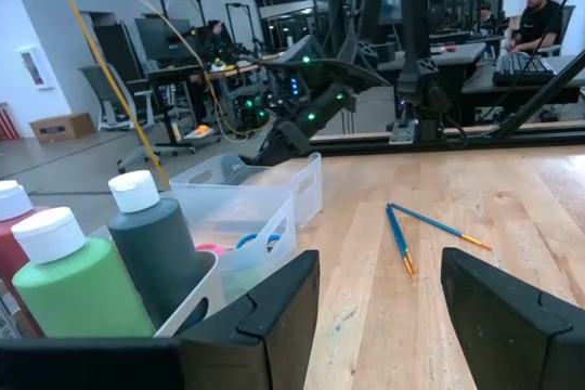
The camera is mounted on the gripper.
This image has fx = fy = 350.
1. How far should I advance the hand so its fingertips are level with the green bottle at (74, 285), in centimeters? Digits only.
6.7
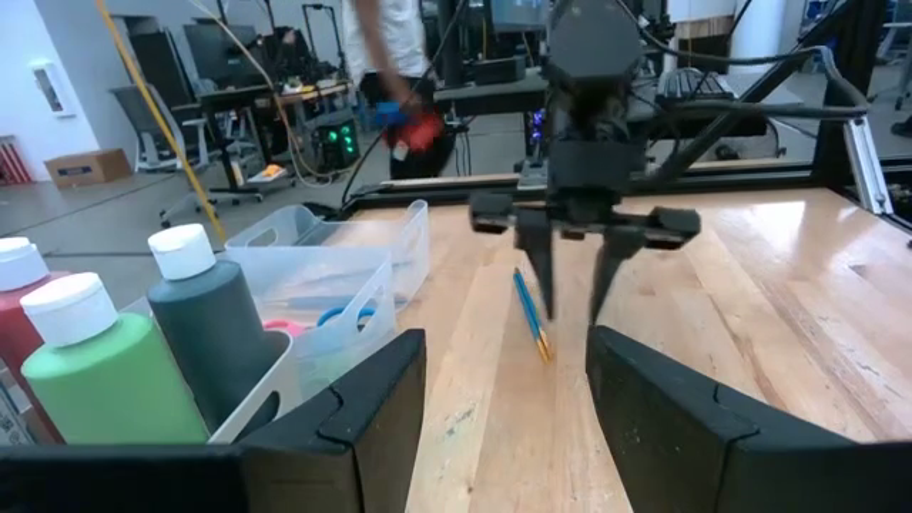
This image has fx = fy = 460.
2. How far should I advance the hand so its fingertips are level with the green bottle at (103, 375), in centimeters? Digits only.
6.7
